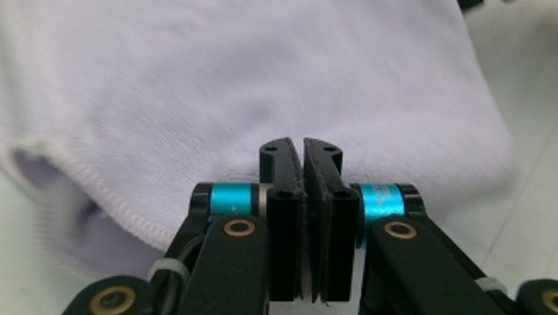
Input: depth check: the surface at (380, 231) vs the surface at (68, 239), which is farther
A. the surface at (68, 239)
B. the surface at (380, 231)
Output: A.
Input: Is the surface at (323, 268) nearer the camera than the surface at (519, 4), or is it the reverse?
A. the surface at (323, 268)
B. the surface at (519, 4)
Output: A.
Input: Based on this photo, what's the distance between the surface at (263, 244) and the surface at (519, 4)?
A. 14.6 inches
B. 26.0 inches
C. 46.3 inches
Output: A.
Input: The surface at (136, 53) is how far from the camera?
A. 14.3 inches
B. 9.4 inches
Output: B.
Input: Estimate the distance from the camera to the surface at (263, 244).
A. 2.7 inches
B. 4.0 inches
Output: A.
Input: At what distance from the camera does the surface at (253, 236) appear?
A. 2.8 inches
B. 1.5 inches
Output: A.
